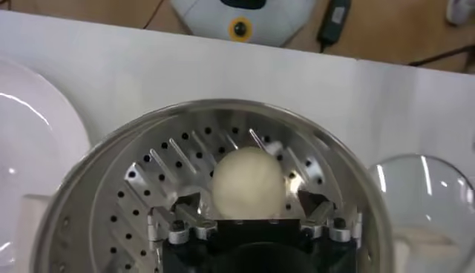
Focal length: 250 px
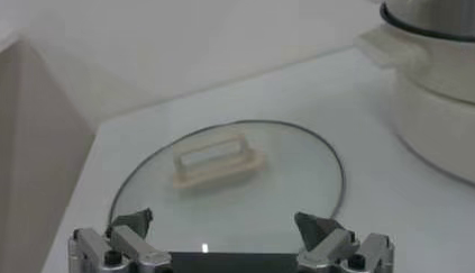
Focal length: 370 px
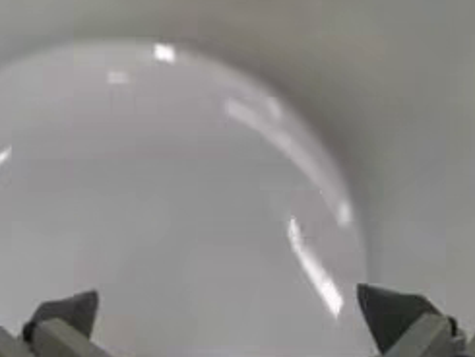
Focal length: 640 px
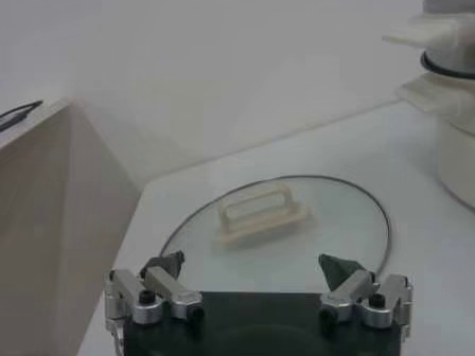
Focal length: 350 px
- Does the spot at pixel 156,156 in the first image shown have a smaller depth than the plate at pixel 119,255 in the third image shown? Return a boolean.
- true
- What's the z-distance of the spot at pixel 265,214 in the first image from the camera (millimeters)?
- 233 mm
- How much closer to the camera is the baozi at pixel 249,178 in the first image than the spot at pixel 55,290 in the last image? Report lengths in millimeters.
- 602 mm
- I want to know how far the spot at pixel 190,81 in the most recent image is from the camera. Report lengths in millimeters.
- 619 mm
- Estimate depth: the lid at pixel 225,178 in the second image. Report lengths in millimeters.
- 452 mm
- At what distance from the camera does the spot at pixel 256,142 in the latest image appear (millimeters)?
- 675 mm
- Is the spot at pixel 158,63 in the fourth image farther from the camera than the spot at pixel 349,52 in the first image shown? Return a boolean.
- false
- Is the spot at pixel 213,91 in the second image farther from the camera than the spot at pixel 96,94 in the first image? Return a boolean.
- true
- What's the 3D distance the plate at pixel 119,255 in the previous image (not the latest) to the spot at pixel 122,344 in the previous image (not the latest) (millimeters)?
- 58 mm
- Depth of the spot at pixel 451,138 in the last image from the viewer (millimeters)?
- 346 mm
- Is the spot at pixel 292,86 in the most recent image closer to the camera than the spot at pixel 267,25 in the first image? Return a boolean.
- true
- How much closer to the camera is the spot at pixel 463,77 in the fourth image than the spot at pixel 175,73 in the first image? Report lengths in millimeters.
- 103 mm
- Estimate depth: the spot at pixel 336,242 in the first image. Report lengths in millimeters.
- 145 mm
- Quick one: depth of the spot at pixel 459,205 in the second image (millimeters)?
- 345 mm
